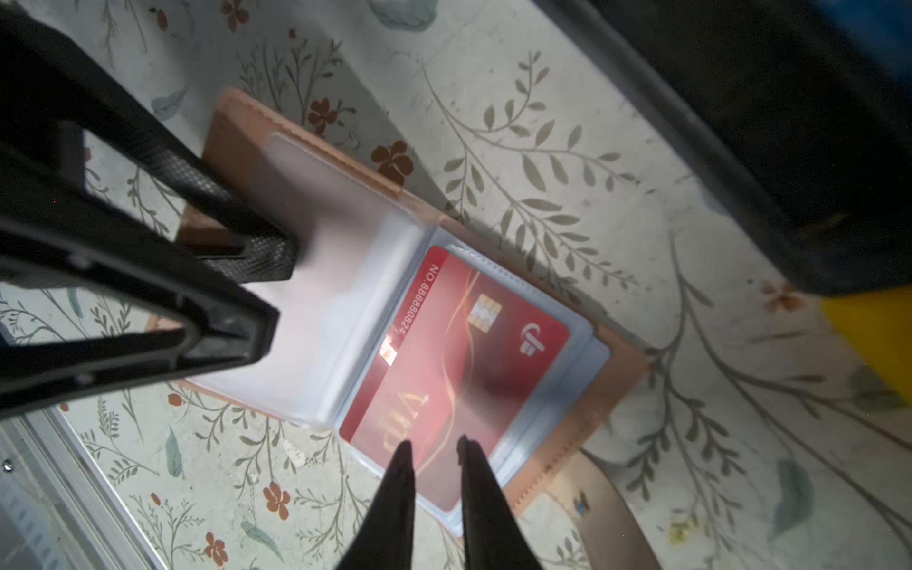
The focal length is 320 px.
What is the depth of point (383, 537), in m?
0.06
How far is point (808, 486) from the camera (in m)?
0.10
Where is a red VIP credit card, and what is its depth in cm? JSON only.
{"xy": [470, 349], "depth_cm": 11.0}
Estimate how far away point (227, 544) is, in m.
0.18
